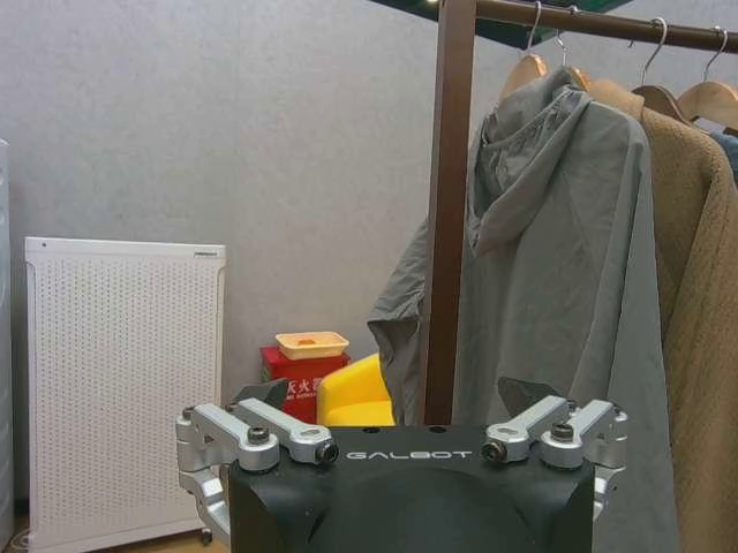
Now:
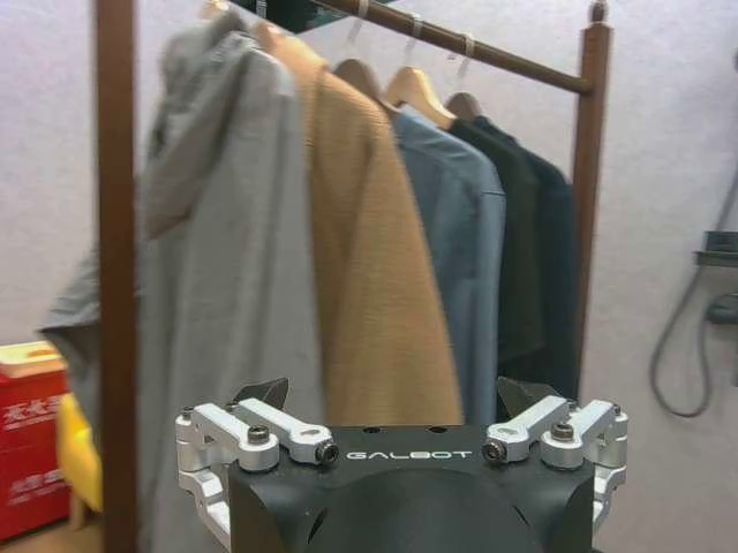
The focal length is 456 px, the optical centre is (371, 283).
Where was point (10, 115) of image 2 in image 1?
[123, 132]
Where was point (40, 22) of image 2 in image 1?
[151, 43]
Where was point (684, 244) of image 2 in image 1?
out of view
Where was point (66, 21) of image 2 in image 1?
[172, 40]
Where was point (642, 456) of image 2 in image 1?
out of view
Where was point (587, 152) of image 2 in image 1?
out of view
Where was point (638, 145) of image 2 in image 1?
out of view
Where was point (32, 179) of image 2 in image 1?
[140, 190]
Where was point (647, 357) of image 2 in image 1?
out of view
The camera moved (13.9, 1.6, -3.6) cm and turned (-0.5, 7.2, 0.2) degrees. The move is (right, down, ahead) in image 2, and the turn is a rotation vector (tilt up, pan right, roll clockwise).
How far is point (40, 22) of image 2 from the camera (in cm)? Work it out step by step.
Same point in image 1: (151, 43)
Lens distortion: small
Without the rotation = (151, 43) rotated by (0.5, -7.2, -0.2) degrees = (73, 21)
Shift in x = 73 − 40 = 33 px
Pixels from centre = 73 − 371 = -298 px
Depth = (focal length × move right − pixels from centre × move ahead) / shift = (456 × 13.9 − (-298) × (-3.6)) / 33 = (6338.4 − 1072.8) / 33 = 5265.6 / 33 = 159.6 cm
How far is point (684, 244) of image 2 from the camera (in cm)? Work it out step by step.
Same point in image 1: out of view, so can't triangulate
Depth ≈ 139.5 cm
